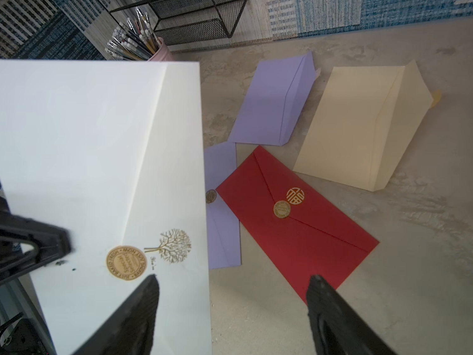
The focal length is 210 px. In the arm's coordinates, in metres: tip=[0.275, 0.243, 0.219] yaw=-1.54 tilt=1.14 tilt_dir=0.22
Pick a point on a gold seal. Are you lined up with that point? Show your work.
Gold seal: pixel (127, 261)
Spot straight below the gripper: (300, 320)
Gap right in the image ≈ -0.086 m
Gap up in the image ≈ 0.025 m
Image right, in the arm's axes = (cos(yaw), sin(yaw)) = (cos(-1.54), sin(-1.54)) = (0.031, -1.000)
Image up, in the arm's axes = (-sin(yaw), cos(yaw)) = (1.000, 0.031)
Move = gap right · image right + gap up · image up = -0.086 · (0.031, -1.000) + 0.025 · (1.000, 0.031) = (0.022, 0.087) m
Goal = tip + move = (0.275, 0.243) + (0.022, 0.087) = (0.297, 0.330) m
Distance to move = √(0.022² + 0.087²) = 0.090 m
Lined up (within 0.02 m)? 0.090 ≥ 0.02, so no
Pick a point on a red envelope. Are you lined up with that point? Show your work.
Red envelope: pixel (313, 242)
Spot straight below the gripper: (300, 320)
Gap right in the image ≈ 0.030 m
Gap up in the image ≈ 0.080 m
Image right, in the arm's axes = (cos(yaw), sin(yaw)) = (cos(-1.54), sin(-1.54)) = (0.031, -1.000)
Image up, in the arm's axes = (-sin(yaw), cos(yaw)) = (1.000, 0.031)
Move = gap right · image right + gap up · image up = 0.030 · (0.031, -1.000) + 0.080 · (1.000, 0.031) = (0.081, -0.028) m
Goal = tip + move = (0.275, 0.243) + (0.081, -0.028) = (0.356, 0.215) m
Distance to move = √(0.081² + (-0.028)²) = 0.086 m
Lined up (within 0.02 m)? 0.086 ≥ 0.02, so no
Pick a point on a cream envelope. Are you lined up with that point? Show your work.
Cream envelope: pixel (375, 101)
Spot straight below the gripper: (300, 320)
Gap right in the image ≈ 0.171 m
Gap up in the image ≈ 0.274 m
Image right, in the arm's axes = (cos(yaw), sin(yaw)) = (cos(-1.54), sin(-1.54)) = (0.031, -1.000)
Image up, in the arm's axes = (-sin(yaw), cos(yaw)) = (1.000, 0.031)
Move = gap right · image right + gap up · image up = 0.171 · (0.031, -1.000) + 0.274 · (1.000, 0.031) = (0.279, -0.163) m
Goal = tip + move = (0.275, 0.243) + (0.279, -0.163) = (0.554, 0.080) m
Distance to move = √(0.279² + (-0.163)²) = 0.323 m
Lined up (within 0.02 m)? 0.323 ≥ 0.02, so no
